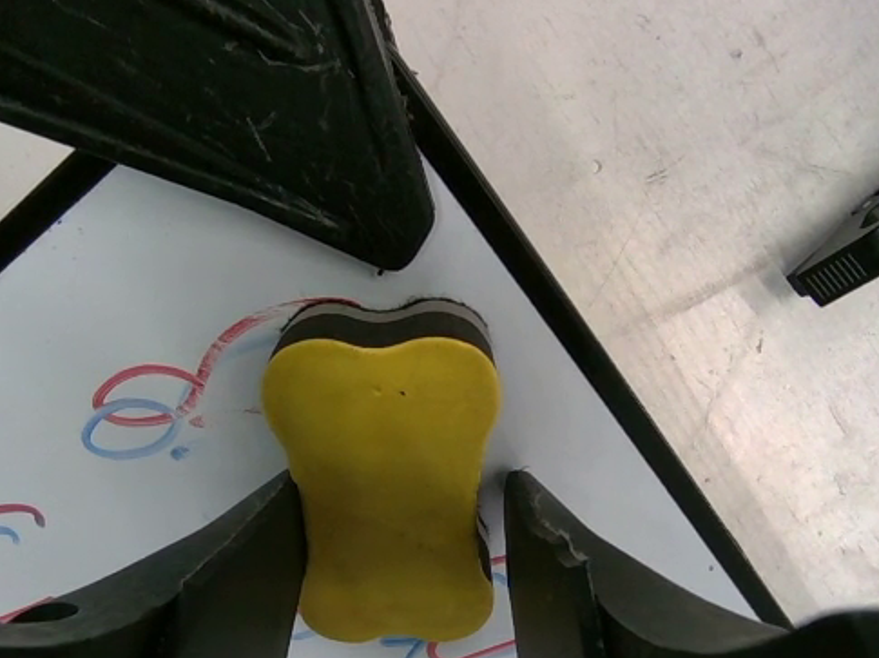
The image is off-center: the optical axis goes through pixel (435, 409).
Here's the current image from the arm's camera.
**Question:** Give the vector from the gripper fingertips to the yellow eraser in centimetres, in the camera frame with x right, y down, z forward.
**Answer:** [-0.3, -1.8, -2.1]

